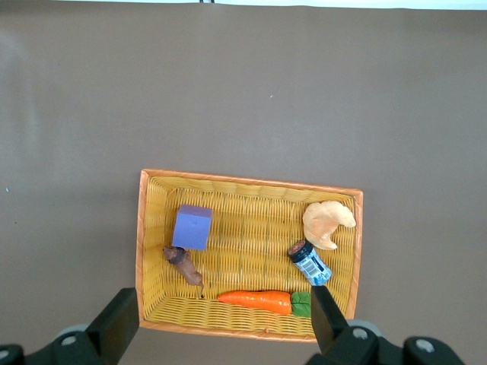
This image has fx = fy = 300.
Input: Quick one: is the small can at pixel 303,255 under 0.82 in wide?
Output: No
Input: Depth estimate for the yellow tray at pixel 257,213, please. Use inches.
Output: Around 22.7 in
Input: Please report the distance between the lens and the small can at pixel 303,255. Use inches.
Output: Around 21.3 in
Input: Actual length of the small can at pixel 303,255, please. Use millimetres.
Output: Around 87 mm
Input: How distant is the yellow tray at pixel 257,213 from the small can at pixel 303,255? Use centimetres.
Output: Around 11.6 cm
